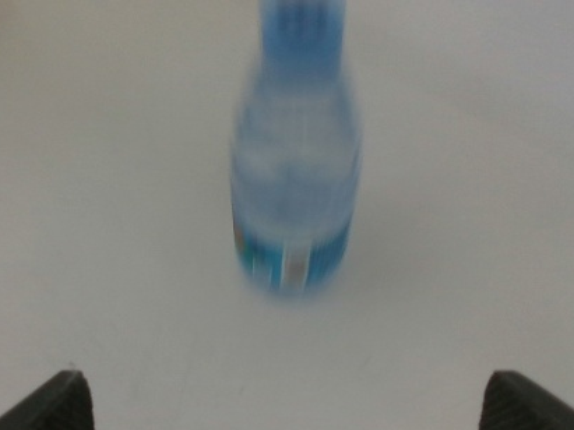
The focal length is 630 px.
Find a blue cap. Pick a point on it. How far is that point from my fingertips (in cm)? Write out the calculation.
Where the fingertips would meet: at (282, 424), depth ≈ 11.9 cm
Blue cap: at (313, 27), depth ≈ 22.8 cm
Ahead = object depth − fingertip depth = 22.8 − 11.9 = 10.9 cm
Right of the fingertips ≈ 1.8 cm
Down from the fingertips ≈ -11.4 cm
Distance = √(ahead² + right² + down²) = √(10.9² + 1.8² + (-11.4)²) = 15.9 cm
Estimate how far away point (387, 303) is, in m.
0.370
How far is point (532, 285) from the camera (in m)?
0.380
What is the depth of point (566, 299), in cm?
37.5
